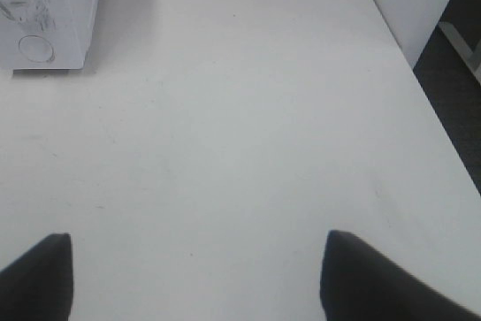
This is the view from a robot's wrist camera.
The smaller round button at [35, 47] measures 1.4 in across.
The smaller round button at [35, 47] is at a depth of 18.9 in.
